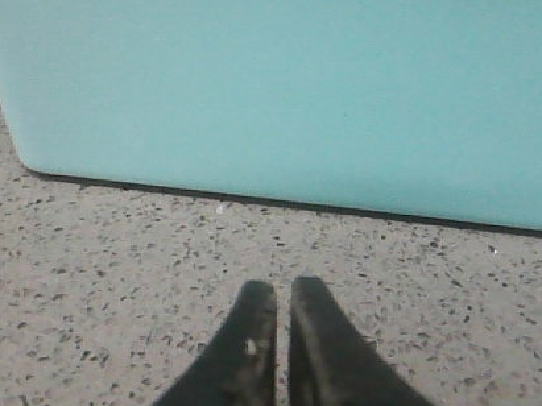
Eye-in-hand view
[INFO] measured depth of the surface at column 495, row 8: 16.0 cm.
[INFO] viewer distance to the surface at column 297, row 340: 10.0 cm.
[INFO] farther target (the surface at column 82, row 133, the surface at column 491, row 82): The surface at column 82, row 133.
